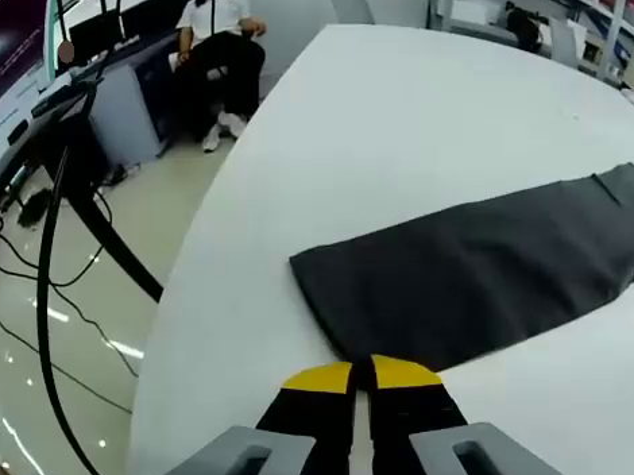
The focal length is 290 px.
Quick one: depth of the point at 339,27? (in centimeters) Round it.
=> I'd estimate 68 cm.
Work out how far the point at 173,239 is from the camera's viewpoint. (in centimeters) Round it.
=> 122 cm.
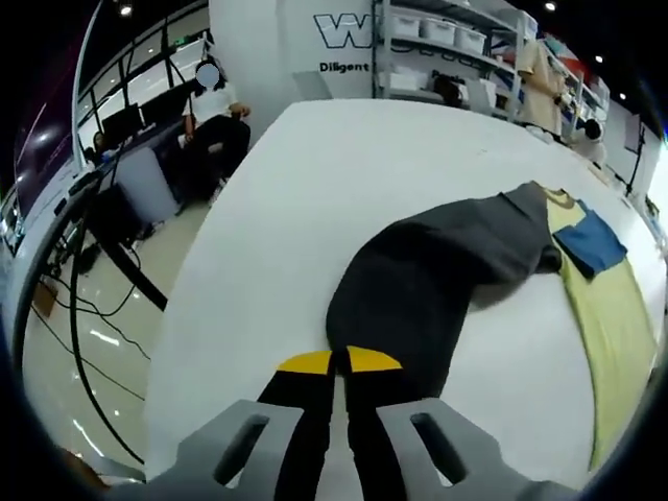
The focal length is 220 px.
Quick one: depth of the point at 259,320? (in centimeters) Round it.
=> I'd estimate 15 cm.
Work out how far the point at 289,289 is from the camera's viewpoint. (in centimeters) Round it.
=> 17 cm.
